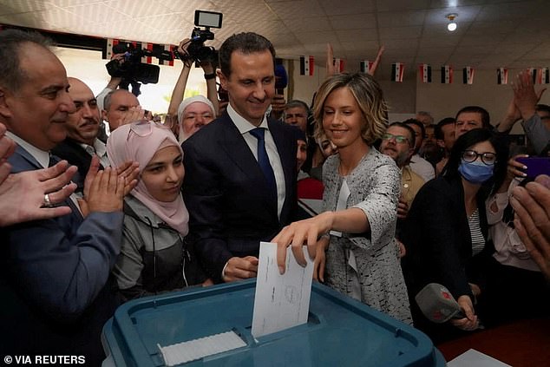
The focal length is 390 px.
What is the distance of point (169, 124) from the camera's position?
3.06m

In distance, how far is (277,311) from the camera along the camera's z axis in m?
0.76

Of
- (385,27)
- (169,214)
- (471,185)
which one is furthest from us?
(385,27)

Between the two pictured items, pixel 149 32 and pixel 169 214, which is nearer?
pixel 169 214

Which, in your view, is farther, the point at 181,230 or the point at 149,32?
the point at 149,32

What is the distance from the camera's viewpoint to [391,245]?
4.54ft

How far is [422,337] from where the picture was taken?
718 millimetres

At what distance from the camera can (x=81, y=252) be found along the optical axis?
943 millimetres

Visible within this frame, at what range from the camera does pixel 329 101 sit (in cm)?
135

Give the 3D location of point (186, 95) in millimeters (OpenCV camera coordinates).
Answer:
(-2045, -2055, 9125)

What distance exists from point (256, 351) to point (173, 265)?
741 millimetres

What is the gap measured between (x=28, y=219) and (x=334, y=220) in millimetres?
662

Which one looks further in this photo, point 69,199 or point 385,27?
point 385,27

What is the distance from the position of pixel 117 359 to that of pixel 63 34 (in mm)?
7222

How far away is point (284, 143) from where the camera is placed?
1.62 metres

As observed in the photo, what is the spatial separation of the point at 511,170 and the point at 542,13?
4.92 m

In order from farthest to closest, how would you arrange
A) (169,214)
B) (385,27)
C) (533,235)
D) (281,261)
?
(385,27), (169,214), (533,235), (281,261)

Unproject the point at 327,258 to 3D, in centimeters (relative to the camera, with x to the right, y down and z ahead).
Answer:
(19, 27, 143)

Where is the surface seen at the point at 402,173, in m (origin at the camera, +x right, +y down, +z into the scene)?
(0.91, -0.07, 2.80)

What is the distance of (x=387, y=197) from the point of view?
117 centimetres

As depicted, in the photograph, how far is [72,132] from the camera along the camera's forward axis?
6.53 ft

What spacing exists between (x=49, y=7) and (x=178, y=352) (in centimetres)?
595

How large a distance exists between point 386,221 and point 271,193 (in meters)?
0.48
